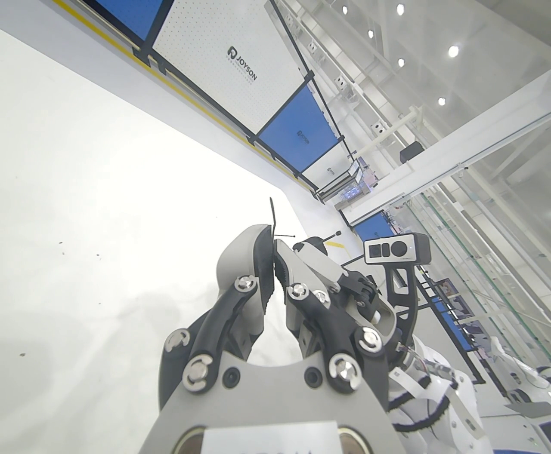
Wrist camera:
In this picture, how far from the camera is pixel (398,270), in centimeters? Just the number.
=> 23.5
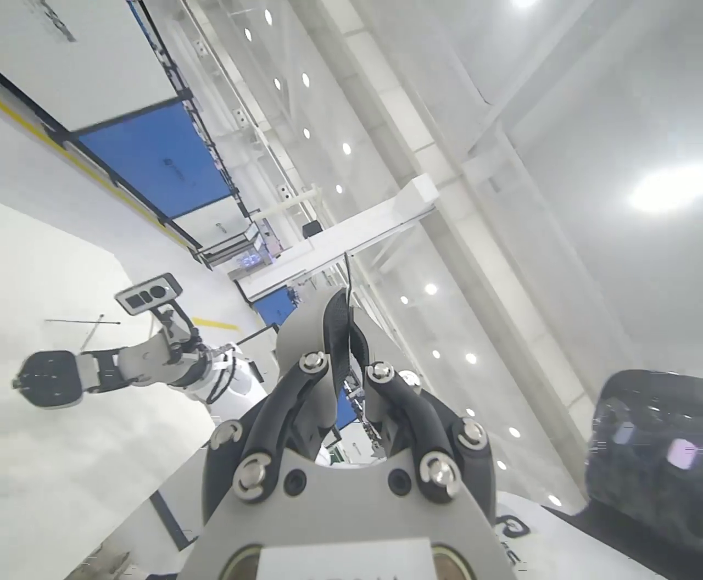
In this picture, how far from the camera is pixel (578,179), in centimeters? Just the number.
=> 216.2
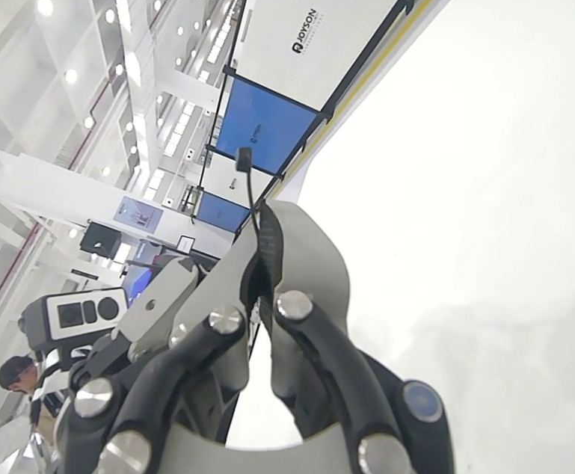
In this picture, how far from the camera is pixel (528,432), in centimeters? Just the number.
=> 16.1
